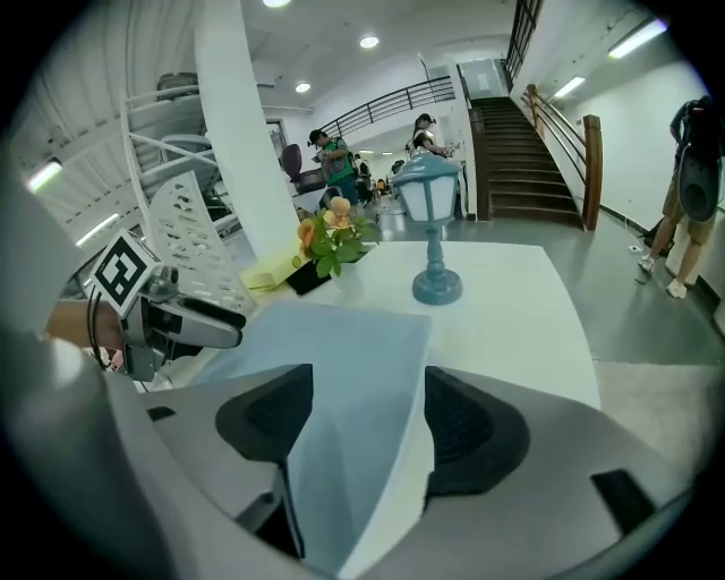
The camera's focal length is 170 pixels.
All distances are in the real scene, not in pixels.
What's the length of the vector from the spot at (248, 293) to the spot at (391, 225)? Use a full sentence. Measured point to point, the spot at (248, 293) and the spot at (391, 225) are 241.8 cm apart.
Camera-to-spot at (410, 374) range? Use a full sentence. The distance from the camera to the spot at (410, 374) is 14.4 cm.
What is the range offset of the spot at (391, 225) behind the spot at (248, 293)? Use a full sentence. In this image, the spot at (391, 225) is behind the spot at (248, 293) by roughly 215.7 cm.
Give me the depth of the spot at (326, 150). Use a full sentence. The spot at (326, 150) appears at a camera distance of 178.5 cm.
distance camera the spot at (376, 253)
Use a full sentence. The image puts the spot at (376, 253) at a depth of 42.1 cm.
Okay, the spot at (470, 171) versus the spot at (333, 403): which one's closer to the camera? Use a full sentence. From the camera's viewpoint, the closer of the spot at (470, 171) and the spot at (333, 403) is the spot at (333, 403).
